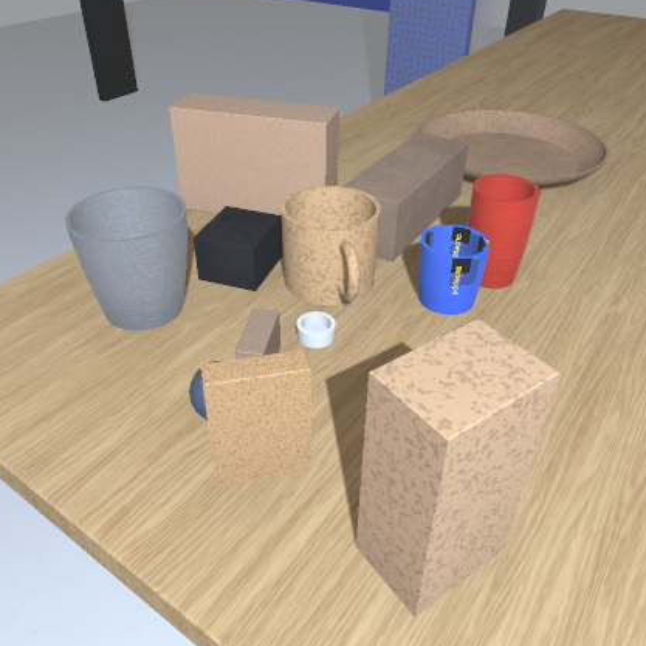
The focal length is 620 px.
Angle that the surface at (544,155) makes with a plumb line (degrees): 90
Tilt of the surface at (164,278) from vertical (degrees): 9
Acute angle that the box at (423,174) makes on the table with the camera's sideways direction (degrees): 58
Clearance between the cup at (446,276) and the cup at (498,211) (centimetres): 0.5
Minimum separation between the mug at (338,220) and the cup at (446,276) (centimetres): 3.8
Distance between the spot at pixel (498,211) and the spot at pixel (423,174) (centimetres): 12.2
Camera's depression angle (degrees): 38
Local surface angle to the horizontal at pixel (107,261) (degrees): 84
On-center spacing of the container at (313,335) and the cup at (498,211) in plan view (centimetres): 19.1
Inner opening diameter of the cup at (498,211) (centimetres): 4.8
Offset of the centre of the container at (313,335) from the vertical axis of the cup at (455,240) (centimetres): 13.1
